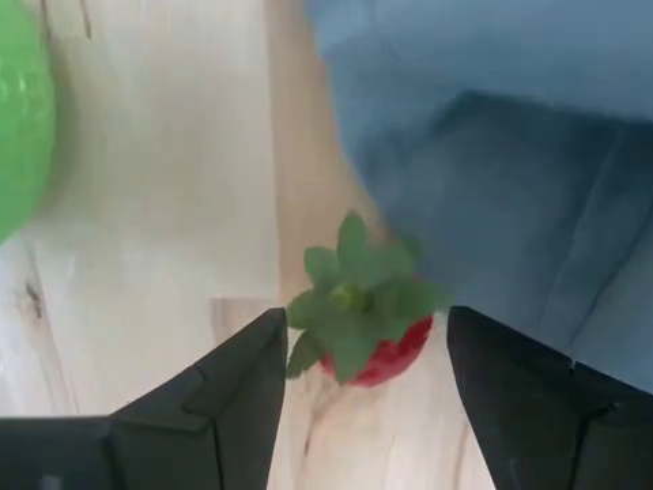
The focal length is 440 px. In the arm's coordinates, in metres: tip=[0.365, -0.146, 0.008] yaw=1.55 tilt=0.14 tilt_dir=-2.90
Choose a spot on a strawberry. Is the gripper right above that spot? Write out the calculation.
Strawberry: at (363, 331)
Spot straight below the gripper: (369, 323)
Offset right in the picture ≈ -0.001 m
Offset up in the picture ≈ -0.002 m
Picture right, in the arm's axes = (cos(yaw), sin(yaw)) = (cos(1.55), sin(1.55)) = (0.021, 1.000)
Picture up, in the arm's axes = (-sin(yaw), cos(yaw)) = (-1.000, 0.021)
Move = offset right × picture right + offset up × picture up = -0.001 × (0.021, 1.000) + (-0.002) × (-1.000, 0.021) = (0.002, -0.001) m
Target = tip + move = (0.365, -0.146) + (0.002, -0.001) = (0.367, -0.147) m
Distance to move = √(0.002² + (-0.001)²) = 0.002 m
Lined up (within 0.02 m)? 0.002 < 0.02, so yes
